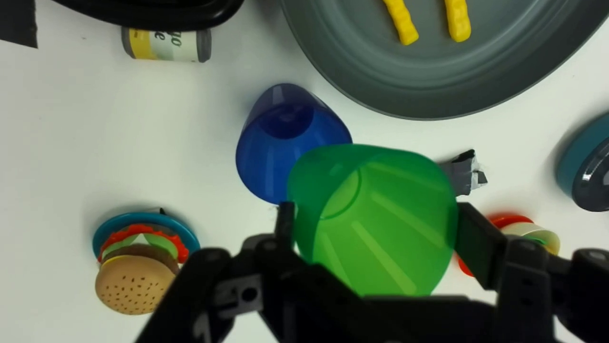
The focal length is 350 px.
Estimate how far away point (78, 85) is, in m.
0.265
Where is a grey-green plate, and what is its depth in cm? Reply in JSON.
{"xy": [436, 79], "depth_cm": 29.2}
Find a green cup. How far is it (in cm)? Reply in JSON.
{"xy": [371, 193], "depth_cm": 20.3}
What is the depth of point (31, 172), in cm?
29.8
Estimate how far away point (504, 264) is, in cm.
10.1
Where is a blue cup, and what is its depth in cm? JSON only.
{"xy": [292, 125], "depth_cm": 22.3}
